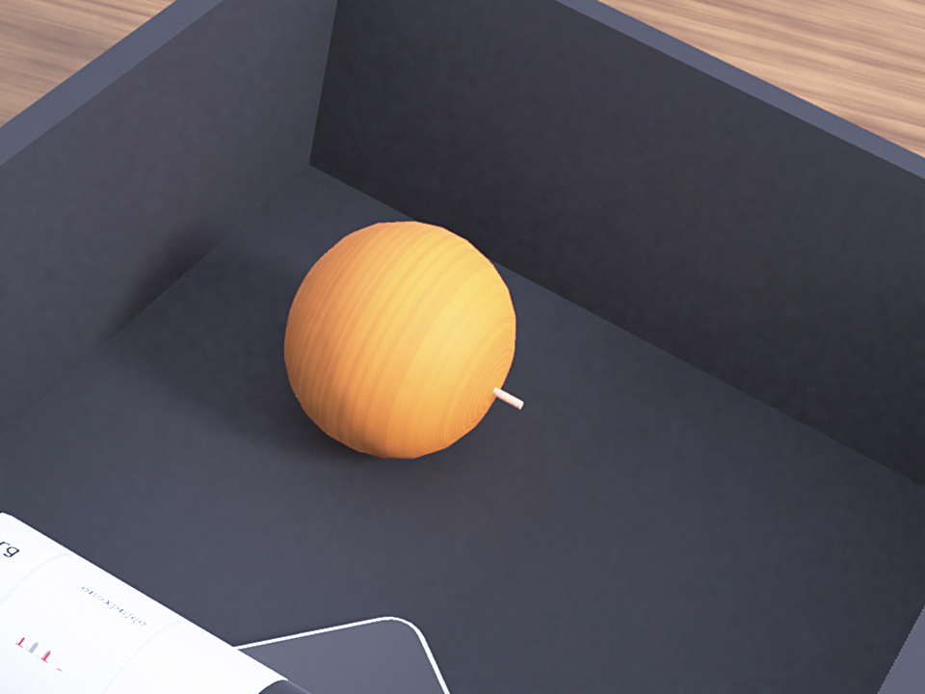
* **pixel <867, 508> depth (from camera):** 717 millimeters
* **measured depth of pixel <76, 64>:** 816 millimeters
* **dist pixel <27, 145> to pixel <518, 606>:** 209 millimeters
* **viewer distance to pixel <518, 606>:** 657 millimeters
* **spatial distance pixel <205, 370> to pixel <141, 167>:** 79 millimeters
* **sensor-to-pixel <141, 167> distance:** 665 millimeters
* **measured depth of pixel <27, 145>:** 592 millimeters
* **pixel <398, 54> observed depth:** 742 millimeters
